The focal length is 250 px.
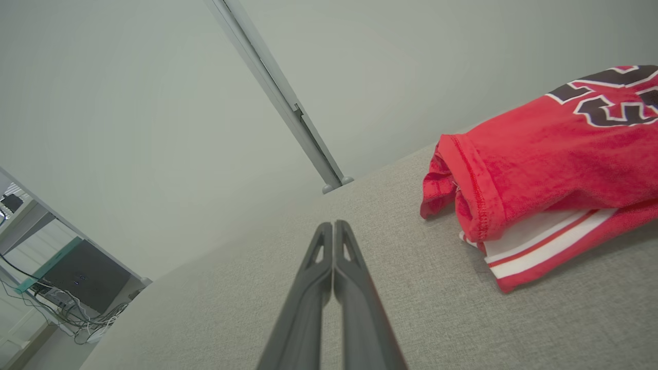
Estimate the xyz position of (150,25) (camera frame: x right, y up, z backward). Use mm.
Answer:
(-449, 455, -625)

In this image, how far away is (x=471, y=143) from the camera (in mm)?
247

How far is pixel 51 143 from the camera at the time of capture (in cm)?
80.9

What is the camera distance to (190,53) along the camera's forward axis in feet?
2.15

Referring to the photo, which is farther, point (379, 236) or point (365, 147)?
point (365, 147)

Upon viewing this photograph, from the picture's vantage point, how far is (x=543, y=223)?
0.18 m

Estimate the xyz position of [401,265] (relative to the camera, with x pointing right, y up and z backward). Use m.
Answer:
(0.073, -0.061, -0.253)

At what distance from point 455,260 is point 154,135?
0.90m

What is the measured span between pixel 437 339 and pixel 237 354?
21.2 cm

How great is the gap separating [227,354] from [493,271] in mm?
282

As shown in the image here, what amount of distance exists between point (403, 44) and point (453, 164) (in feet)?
1.69

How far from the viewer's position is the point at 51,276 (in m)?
1.63

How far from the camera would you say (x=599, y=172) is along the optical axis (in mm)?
161

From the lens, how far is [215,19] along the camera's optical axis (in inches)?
24.20

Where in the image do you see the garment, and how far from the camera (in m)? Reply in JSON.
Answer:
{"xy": [540, 149], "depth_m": 0.189}

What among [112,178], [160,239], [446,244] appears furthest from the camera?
[160,239]

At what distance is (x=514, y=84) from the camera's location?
0.63m

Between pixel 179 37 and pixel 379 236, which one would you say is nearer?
pixel 379 236
